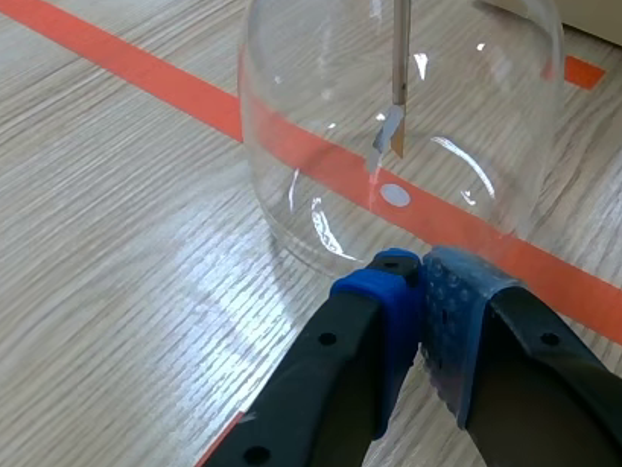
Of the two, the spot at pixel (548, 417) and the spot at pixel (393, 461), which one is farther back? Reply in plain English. The spot at pixel (393, 461) is further away.
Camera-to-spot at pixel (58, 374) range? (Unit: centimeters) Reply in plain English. Around 18.0 centimetres.
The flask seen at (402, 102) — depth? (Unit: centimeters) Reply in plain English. Estimated at 14.6 centimetres.
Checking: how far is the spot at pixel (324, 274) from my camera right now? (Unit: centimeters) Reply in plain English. Somewhere near 19.5 centimetres.
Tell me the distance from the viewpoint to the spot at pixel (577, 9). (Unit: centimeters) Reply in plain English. 27.0 centimetres, roughly.
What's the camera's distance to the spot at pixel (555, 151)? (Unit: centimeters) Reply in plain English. The camera is 22.9 centimetres from the spot at pixel (555, 151).
